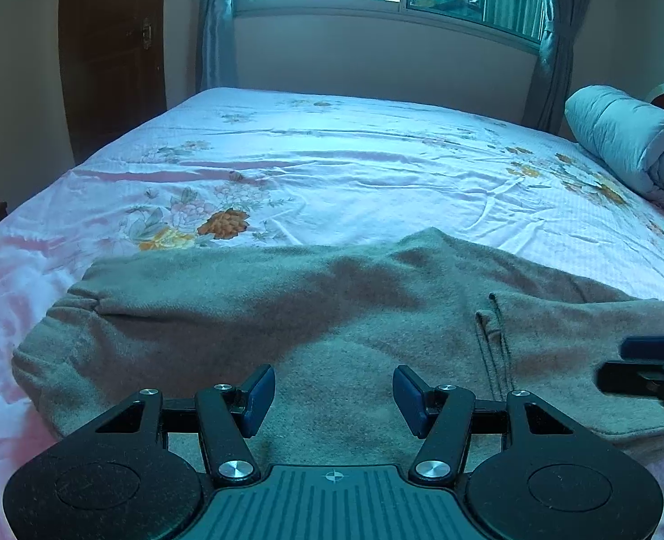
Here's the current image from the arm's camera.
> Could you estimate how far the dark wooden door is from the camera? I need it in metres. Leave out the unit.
1.35
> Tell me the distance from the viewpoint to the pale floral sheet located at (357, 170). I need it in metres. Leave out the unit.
0.49
